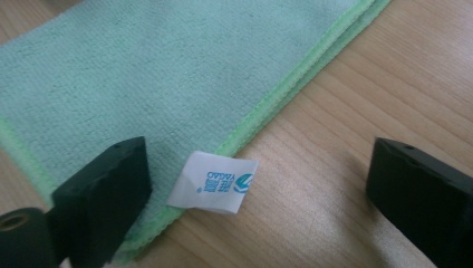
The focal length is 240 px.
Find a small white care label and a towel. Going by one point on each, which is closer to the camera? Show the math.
Small white care label: pixel (215, 178), depth ≈ 9.9 cm
Towel: pixel (177, 73), depth ≈ 12.3 cm
Comparison: 9.9 < 12.3
Answer: small white care label
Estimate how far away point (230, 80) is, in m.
0.120
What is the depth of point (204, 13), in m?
0.138
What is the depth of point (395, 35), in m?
0.131
